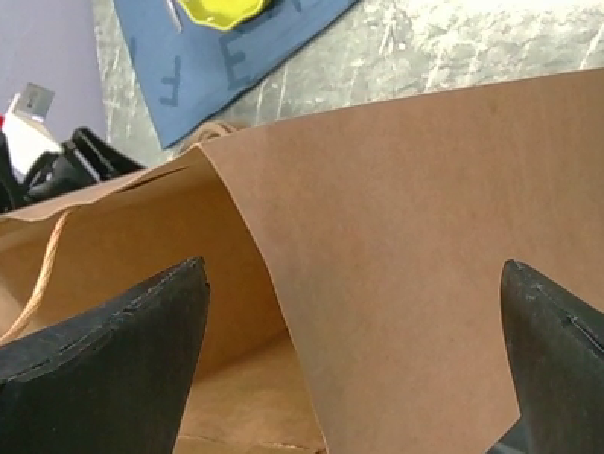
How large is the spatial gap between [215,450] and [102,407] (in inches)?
6.73

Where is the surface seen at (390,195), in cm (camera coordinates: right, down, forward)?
(2.6, -0.9, 17.5)

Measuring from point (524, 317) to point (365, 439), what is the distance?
5.6 centimetres

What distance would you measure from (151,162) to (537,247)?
626 millimetres

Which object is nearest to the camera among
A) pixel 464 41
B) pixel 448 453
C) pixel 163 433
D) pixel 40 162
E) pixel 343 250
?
pixel 163 433

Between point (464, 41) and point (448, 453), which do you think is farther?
point (464, 41)

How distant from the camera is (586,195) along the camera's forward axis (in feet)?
0.896

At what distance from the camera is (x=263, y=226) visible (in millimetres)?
137

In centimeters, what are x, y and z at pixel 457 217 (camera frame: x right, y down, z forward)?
(5.2, -0.3, 19.7)

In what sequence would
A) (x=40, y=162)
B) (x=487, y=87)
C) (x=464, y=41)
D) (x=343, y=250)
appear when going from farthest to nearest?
(x=40, y=162) > (x=464, y=41) > (x=487, y=87) > (x=343, y=250)

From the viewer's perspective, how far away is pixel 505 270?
0.142 m

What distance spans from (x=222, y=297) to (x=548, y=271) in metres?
0.242

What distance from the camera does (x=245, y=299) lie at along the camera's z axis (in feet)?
1.414

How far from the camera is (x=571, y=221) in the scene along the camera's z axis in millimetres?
258

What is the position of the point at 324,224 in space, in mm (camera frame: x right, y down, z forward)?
(6, -1, 153)

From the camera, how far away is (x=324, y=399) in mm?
142

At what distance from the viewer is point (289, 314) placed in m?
0.137

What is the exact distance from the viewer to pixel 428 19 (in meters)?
0.437

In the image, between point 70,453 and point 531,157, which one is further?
point 531,157

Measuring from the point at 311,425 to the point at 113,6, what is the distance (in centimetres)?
67.6

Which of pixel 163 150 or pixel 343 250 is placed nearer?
pixel 343 250

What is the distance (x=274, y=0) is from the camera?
547 mm

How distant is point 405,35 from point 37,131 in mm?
316
